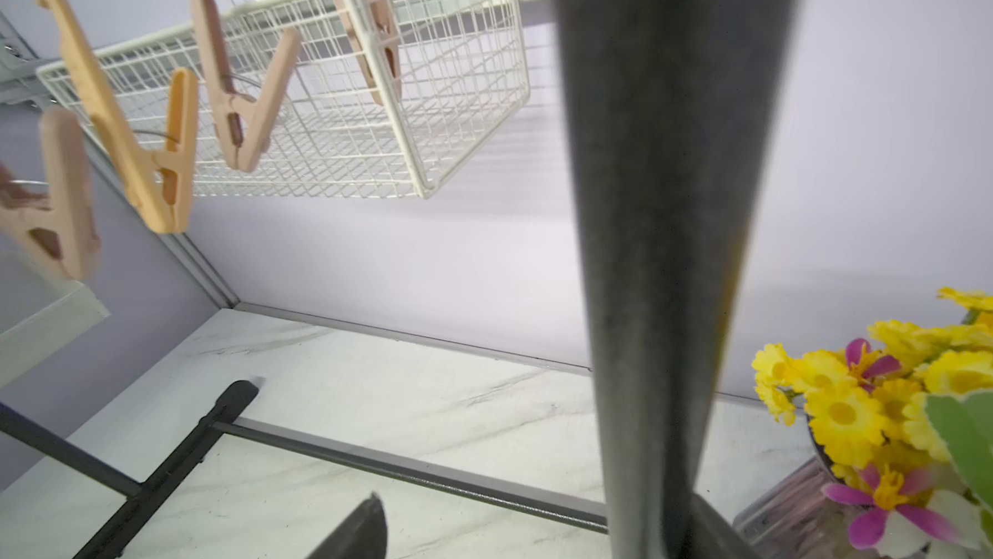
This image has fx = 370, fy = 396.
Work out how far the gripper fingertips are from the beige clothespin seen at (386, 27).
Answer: 176 millimetres
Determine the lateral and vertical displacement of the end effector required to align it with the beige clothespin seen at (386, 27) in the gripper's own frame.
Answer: left by 59 millimetres and up by 114 millimetres
